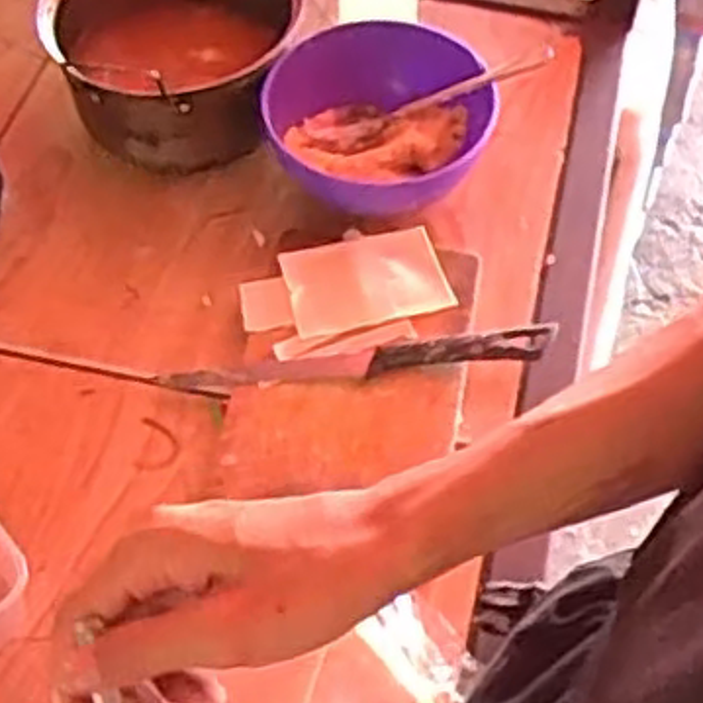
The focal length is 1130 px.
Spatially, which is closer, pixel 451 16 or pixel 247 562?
pixel 247 562

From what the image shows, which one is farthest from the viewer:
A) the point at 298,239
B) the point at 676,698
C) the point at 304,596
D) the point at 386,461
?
the point at 298,239

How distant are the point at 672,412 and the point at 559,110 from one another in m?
0.458

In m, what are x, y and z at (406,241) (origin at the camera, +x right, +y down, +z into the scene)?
(0.036, -0.072, 0.734)

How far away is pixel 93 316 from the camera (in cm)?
72.8

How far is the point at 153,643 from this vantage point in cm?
41.6

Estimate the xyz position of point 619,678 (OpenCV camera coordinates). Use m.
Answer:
(0.087, 0.106, 0.374)

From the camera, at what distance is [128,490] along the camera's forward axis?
0.658 m

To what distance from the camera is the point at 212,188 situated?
2.555 feet

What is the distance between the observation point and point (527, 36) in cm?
87.8

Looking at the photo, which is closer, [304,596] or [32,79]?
[304,596]

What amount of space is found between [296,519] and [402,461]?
0.744 ft

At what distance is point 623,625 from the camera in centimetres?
39.7

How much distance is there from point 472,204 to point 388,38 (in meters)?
0.129

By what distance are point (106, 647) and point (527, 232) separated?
18.15 inches

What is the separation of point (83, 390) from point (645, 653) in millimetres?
427

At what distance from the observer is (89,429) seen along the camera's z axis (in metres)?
0.681

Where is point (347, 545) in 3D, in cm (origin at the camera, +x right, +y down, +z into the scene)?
(-0.1, 6.9, 41.3)

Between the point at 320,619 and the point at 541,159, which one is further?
the point at 541,159

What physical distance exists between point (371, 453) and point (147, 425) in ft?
0.449

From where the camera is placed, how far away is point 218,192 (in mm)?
779

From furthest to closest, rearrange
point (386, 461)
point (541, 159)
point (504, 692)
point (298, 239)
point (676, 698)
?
1. point (541, 159)
2. point (298, 239)
3. point (386, 461)
4. point (504, 692)
5. point (676, 698)

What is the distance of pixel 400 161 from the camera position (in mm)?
746
